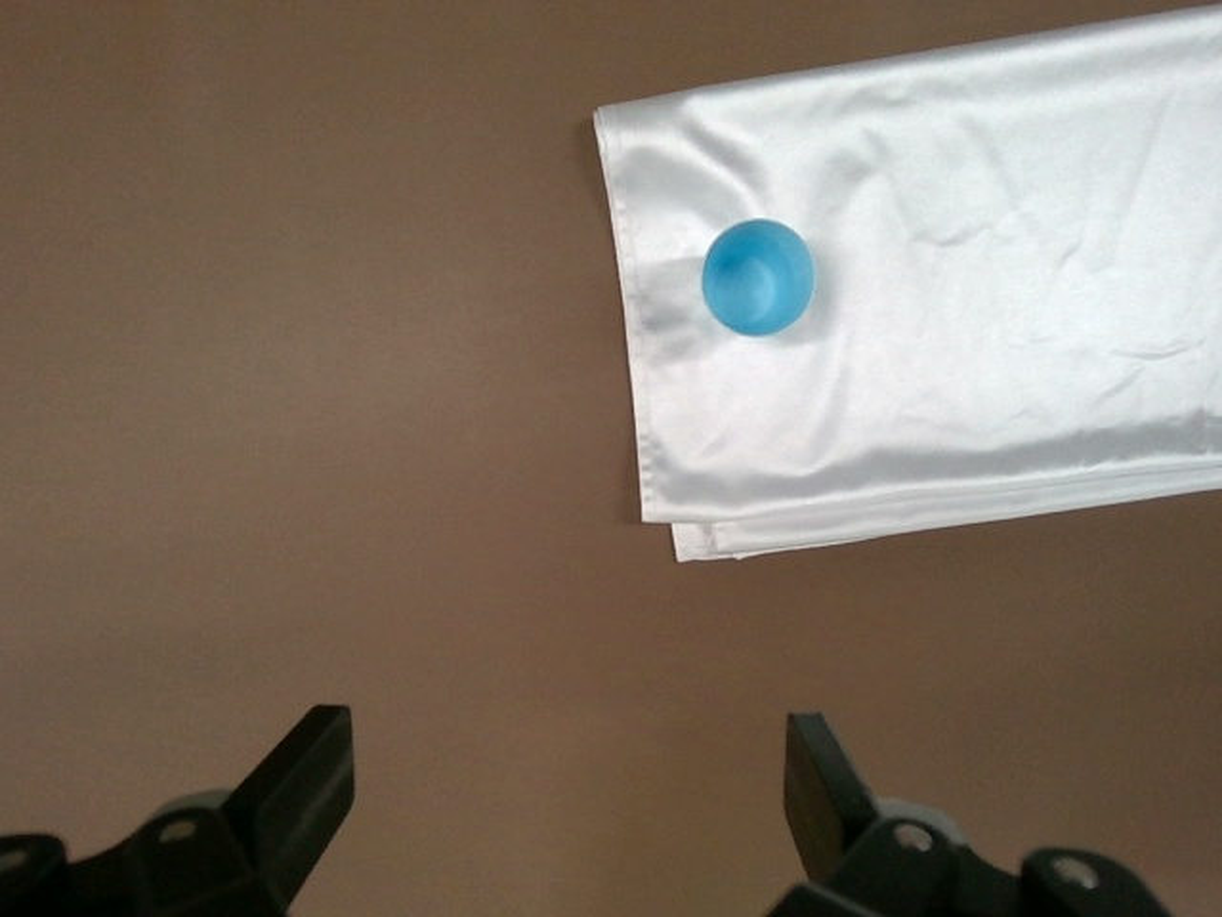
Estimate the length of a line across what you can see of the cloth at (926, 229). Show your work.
Physical size ≈ 35.1 cm
Edge pixels: (902, 58), (968, 522)
Apparent size = √((968 - 902)² + (522 - 58)²) = 469 px
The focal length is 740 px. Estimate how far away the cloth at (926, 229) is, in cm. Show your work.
Distance = focal length · physical size / apparent size = 740 · 35.1 / 469 = 55.4 cm
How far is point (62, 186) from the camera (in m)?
0.57
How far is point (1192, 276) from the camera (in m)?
0.55
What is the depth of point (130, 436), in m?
0.59
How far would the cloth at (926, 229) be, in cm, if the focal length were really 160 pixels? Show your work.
Distance = focal length · physical size / apparent size = 160 · 35.1 / 469 = 12.0 cm
